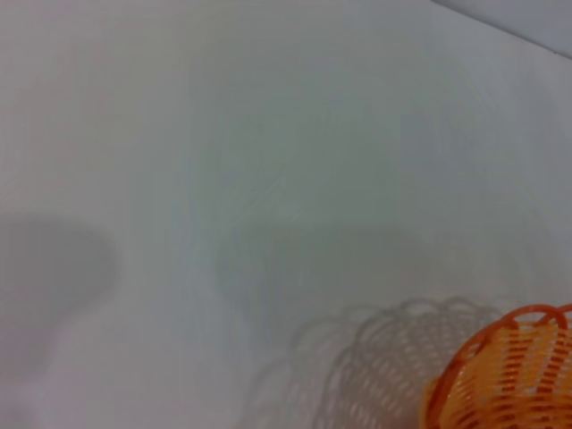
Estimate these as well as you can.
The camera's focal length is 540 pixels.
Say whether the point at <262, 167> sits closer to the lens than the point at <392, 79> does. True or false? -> True
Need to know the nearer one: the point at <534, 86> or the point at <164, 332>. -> point at <164, 332>
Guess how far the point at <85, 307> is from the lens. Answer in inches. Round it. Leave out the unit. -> 7
